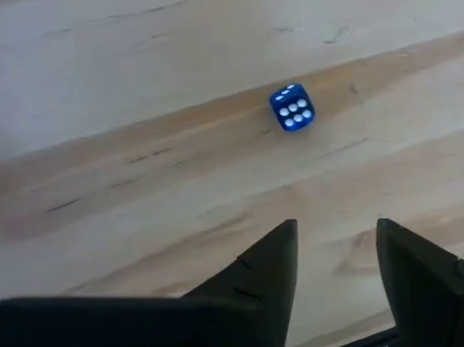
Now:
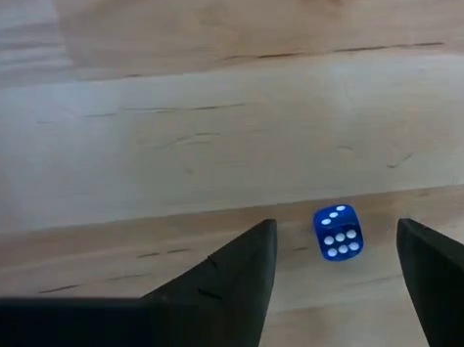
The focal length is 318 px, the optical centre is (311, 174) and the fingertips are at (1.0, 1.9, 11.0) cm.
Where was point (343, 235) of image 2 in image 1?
[295, 105]
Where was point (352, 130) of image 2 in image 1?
[287, 12]
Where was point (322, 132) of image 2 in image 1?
[261, 18]
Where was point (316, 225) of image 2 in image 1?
[272, 102]
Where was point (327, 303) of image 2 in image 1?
[298, 179]
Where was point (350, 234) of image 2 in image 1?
[301, 103]
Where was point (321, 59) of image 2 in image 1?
out of view
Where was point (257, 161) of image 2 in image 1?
[211, 55]
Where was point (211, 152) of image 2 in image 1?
[170, 53]
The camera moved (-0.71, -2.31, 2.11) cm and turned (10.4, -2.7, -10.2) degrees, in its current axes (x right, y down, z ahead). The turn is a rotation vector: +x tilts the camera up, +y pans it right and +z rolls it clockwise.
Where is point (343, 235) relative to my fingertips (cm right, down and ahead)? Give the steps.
In image 1: (295, 105)
Lens distortion: small
With the camera's turn undone = (295, 105) rotated by (-10.4, 2.7, 10.2) degrees = (317, 163)
Parallax in y = 163 - 235 = -72 px
Pixels from centre = 163 - 174 = -11 px
Depth = (focal length × move down - pixels from centre × move ahead) / parallax = (318 × (-2.31) - (-11) × 2.11) / (-72) = (-734.58 - (-23.21)) / (-72) = -711.37 / (-72) = 9.9 cm
Right of the camera = (x - centre x) × depth / focal length = (343 - 311) × 9.9 / 318 = 1.0 cm
Down from the camera = (y - centre y) × depth / focal length = (235 - 174) × 9.9 / 318 = 1.9 cm
From the fingertips = (right, down, depth) - fingertips = (1.0, 1.9, 9.9) - (1.0, 1.9, 11.0) = (0.0, 0.0, -1.1) cm
Between the fingers? yes
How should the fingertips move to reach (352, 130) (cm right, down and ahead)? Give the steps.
In image 1: (287, 12)
Lens distortion: small
With the camera's turn undone = (287, 12) rotated by (-10.4, 2.7, 10.2) degrees = (325, 79)
Parallax in y = 79 - 130 = -51 px
Pixels from centre = 79 - 174 = -95 px
Depth = (focal length × move down - pixels from centre × move ahead) / parallax = (318 × (-2.31) - (-95) × 2.11) / (-51) = (-734.58 - (-200.45)) / (-51) = -534.13 / (-51) = 10.5 cm
Right of the camera = (x - centre x) × depth / focal length = (352 - 311) × 10.5 / 318 = 1.4 cm
Down from the camera = (y - centre y) × depth / focal length = (130 - 174) × 10.5 / 318 = -1.5 cm
From the fingertips = (right, down, depth) - fingertips = (1.4, -1.5, 10.5) - (1.0, 1.9, 11.0) = (0.4, -3.4, -0.5) cm
Between the fingers? no
